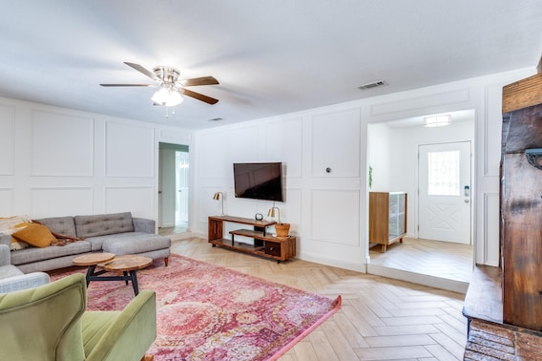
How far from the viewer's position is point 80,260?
119 inches

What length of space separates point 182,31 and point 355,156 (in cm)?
277

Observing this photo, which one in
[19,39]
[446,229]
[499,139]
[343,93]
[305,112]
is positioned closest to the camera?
[19,39]

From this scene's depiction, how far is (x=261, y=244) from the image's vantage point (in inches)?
196

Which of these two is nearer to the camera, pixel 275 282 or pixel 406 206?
pixel 275 282

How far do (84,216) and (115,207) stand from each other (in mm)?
647

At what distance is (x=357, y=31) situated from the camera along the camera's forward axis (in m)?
2.18

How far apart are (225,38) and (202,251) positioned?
12.3 feet

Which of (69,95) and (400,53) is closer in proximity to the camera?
(400,53)

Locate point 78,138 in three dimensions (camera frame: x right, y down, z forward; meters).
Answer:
(-3.18, -0.70, 4.62)

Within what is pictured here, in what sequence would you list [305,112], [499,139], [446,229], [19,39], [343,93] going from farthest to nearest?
1. [446,229]
2. [305,112]
3. [343,93]
4. [499,139]
5. [19,39]

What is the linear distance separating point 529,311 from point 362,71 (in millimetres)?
2376

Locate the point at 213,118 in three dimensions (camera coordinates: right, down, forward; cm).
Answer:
(-106, -112, 512)

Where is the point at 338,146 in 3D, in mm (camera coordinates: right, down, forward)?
(1005, -502, 4210)

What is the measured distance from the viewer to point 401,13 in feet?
6.38

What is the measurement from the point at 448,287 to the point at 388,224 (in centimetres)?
162

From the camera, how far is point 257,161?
5.25 m

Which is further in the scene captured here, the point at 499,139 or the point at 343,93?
the point at 343,93

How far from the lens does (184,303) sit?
2.81 metres

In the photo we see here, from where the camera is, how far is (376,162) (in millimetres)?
5691

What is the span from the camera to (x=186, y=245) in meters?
5.42

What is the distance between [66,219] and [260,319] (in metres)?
3.55

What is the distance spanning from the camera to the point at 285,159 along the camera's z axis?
4839 millimetres
